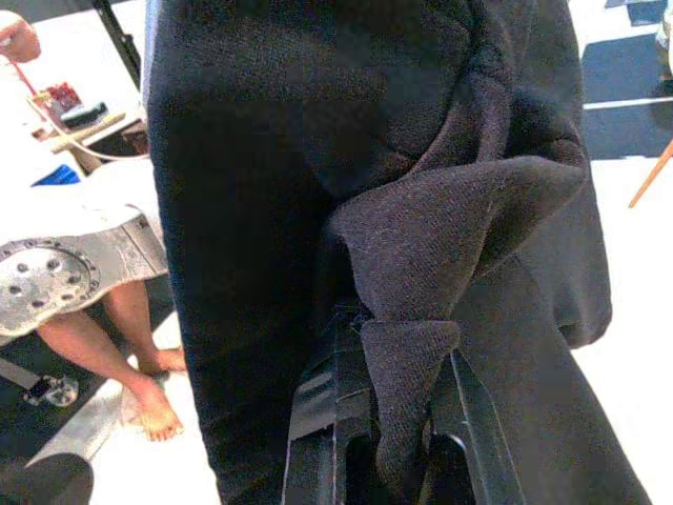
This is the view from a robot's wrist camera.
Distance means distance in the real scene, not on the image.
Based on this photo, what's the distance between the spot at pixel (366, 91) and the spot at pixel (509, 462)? 6.6 centimetres
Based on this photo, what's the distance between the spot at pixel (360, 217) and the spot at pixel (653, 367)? 107.0 centimetres
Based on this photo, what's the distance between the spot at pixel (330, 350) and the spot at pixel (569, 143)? 6.4 centimetres
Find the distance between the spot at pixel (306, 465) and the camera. 6.0 centimetres
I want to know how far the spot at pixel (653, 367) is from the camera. 88.1 centimetres
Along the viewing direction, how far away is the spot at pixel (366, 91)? 8.0 centimetres
